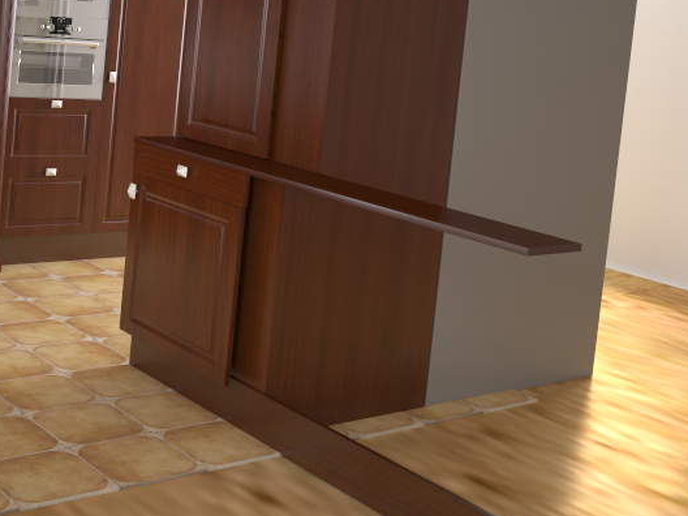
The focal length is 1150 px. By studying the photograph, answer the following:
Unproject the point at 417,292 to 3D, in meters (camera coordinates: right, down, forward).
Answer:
(0.24, 0.11, 3.84)

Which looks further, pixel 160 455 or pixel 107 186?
pixel 107 186

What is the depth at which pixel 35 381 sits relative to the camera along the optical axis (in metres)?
3.76

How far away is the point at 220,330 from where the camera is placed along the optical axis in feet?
11.6

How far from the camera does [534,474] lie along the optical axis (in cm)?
355

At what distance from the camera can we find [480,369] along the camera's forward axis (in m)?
4.14

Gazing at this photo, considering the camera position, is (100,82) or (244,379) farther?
(100,82)

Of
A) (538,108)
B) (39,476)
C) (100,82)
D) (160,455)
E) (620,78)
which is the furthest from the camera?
(100,82)

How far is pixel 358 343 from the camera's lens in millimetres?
3709

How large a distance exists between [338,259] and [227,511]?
0.87 metres

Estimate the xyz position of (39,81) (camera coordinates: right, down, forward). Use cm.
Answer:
(-136, -78, 503)

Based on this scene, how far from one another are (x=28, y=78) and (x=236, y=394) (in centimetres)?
214

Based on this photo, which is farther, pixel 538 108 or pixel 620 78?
pixel 620 78

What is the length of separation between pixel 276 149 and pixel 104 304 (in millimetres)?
1483

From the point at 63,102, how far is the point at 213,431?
2.19 meters

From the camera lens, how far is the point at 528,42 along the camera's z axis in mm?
3942

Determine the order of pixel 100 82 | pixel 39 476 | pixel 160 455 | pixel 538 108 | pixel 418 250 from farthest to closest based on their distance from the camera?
pixel 100 82, pixel 538 108, pixel 418 250, pixel 160 455, pixel 39 476

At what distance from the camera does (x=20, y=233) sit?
5147 mm

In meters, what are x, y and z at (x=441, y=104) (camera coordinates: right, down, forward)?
(0.31, -0.49, 3.72)

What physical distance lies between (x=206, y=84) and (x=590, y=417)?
68.0 inches

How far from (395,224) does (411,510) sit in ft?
3.21

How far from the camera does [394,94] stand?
11.7 feet

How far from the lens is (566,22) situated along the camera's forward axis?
13.3 ft
